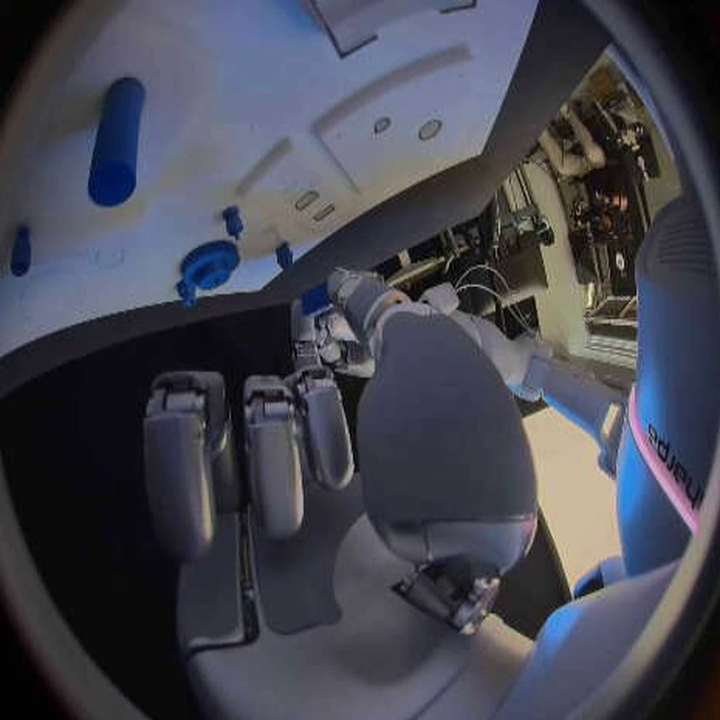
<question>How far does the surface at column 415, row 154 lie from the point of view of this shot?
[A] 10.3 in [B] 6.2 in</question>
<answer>[B] 6.2 in</answer>
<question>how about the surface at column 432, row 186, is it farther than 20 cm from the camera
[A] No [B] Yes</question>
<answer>[B] Yes</answer>
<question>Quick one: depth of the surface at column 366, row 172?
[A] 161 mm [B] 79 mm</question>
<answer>[A] 161 mm</answer>
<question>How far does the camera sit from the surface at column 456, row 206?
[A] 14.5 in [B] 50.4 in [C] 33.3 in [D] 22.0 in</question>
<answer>[A] 14.5 in</answer>
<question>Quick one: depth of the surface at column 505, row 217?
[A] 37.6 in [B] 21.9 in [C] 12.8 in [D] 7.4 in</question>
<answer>[A] 37.6 in</answer>
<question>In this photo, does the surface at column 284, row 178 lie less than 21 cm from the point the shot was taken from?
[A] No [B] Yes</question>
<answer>[B] Yes</answer>
